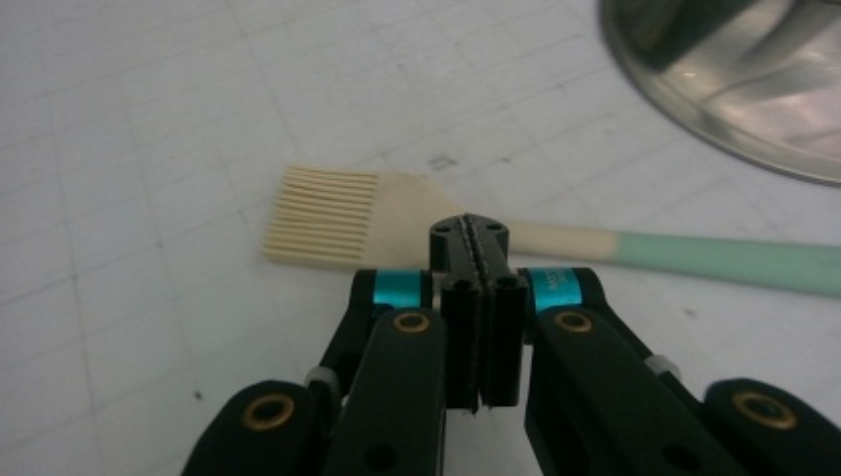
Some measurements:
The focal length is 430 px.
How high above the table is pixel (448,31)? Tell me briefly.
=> It's 0.0 cm up.
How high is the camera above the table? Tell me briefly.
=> It's 11.3 cm up.
